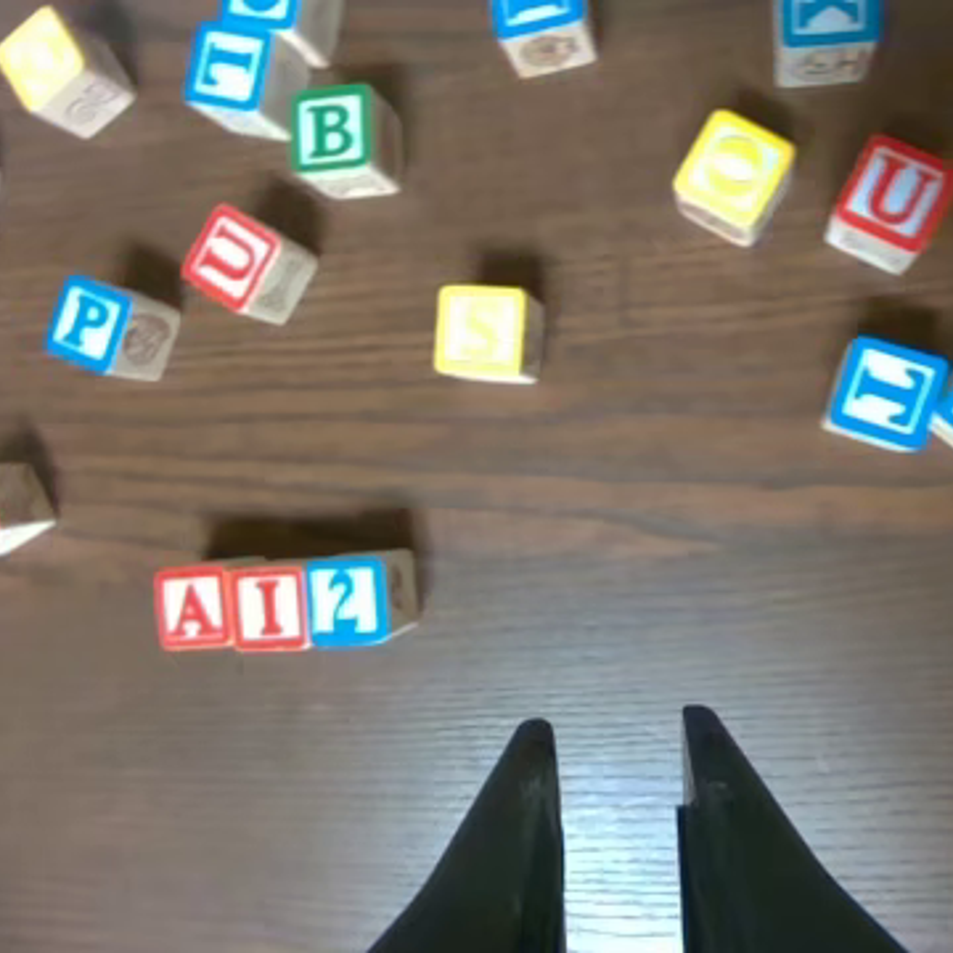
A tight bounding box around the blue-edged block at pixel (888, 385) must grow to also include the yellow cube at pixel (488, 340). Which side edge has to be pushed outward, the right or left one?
left
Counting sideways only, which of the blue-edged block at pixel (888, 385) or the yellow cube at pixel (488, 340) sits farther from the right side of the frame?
the yellow cube
